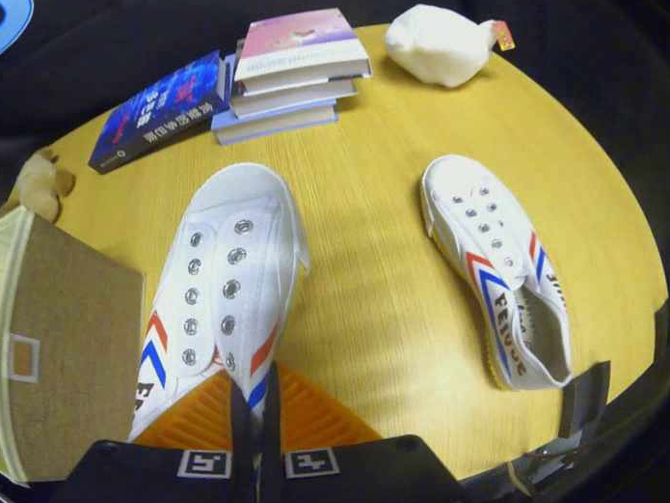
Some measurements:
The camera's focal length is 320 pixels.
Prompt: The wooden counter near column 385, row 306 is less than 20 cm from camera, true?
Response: No.

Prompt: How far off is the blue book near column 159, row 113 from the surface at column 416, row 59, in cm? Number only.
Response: 36.9

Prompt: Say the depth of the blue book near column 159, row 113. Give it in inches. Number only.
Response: 14.1

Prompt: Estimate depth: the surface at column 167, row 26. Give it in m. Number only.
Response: 0.438

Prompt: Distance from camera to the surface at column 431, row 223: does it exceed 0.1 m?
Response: Yes.

